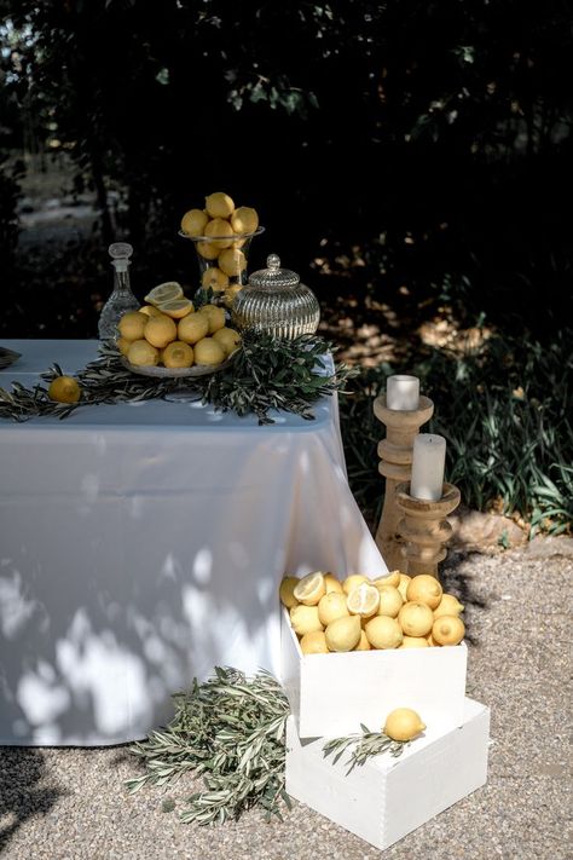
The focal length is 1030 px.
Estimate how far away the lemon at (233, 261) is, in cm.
317.2
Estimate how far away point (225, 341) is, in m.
2.777
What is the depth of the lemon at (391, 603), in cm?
250.4
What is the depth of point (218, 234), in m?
3.105
